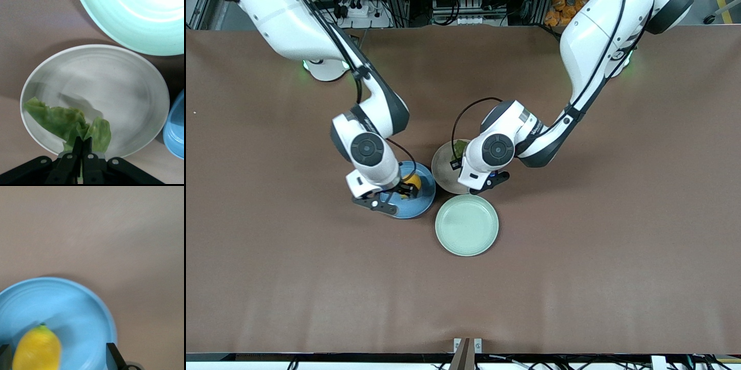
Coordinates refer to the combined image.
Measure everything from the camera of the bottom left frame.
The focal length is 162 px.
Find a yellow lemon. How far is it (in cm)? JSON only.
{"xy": [36, 355], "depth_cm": 19.9}
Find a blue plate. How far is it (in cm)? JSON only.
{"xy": [72, 306], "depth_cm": 23.3}
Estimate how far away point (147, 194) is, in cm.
21.8
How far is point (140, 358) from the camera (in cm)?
26.4
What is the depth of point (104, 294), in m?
0.240
